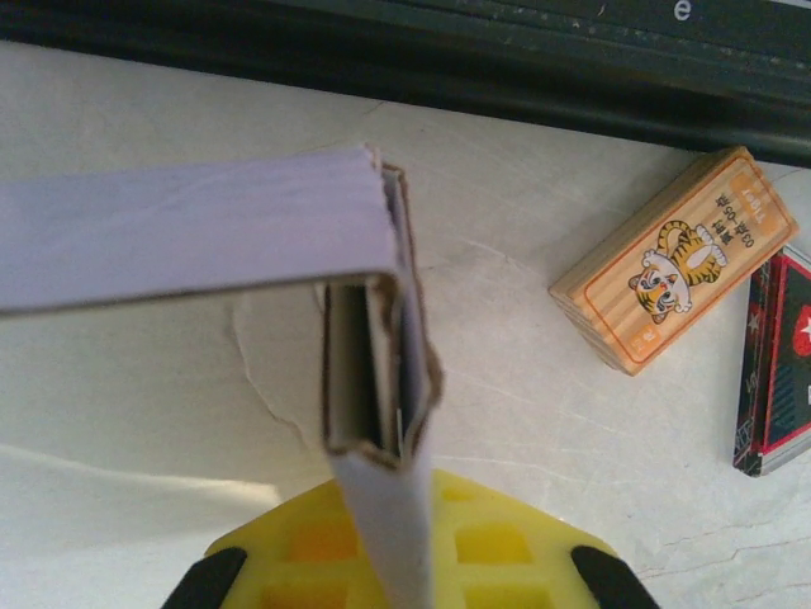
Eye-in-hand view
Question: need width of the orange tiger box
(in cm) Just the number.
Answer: 3.1

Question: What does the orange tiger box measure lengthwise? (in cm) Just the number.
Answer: 6.1

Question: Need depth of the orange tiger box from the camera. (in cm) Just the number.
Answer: 12.7

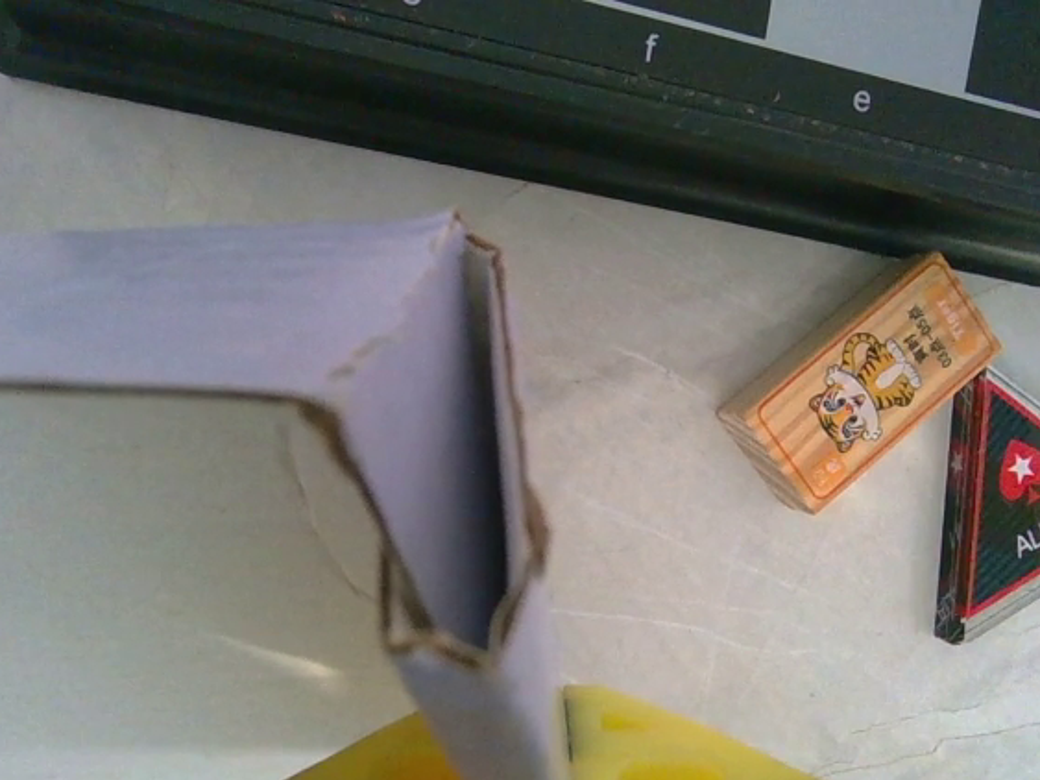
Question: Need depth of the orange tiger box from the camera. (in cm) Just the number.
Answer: 16.1

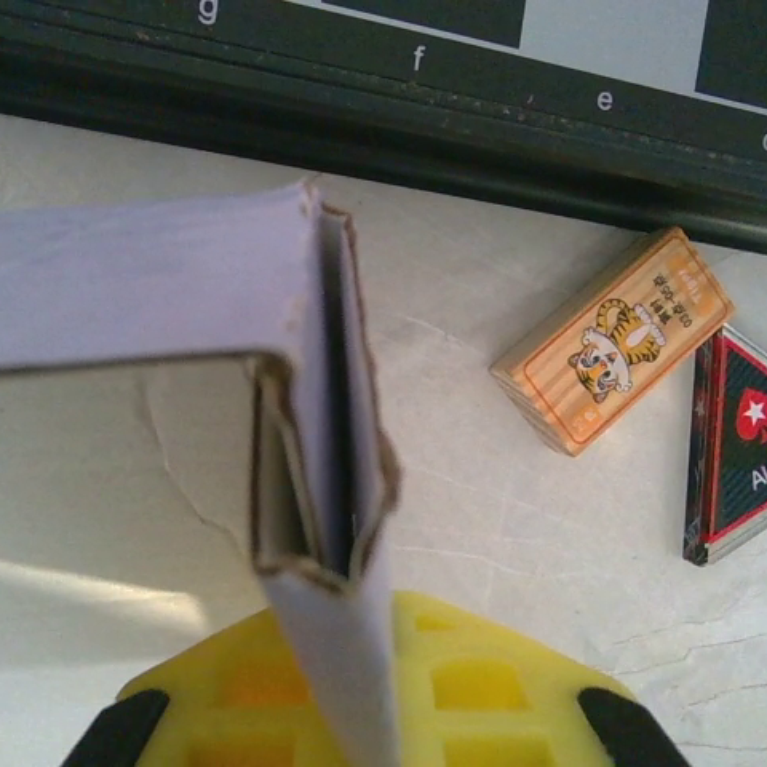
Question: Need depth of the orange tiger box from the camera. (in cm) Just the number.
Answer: 16.1

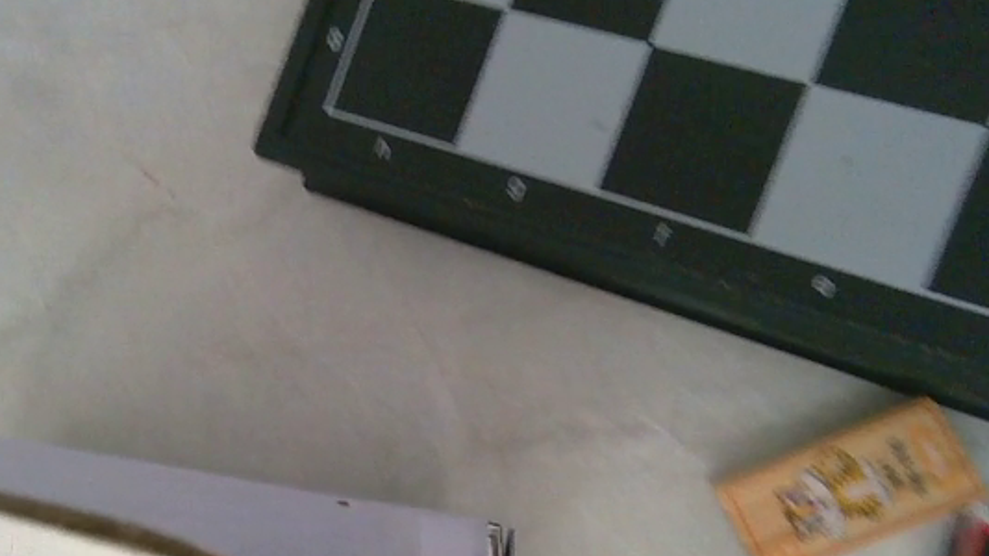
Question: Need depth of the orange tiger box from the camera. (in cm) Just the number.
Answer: 19.1

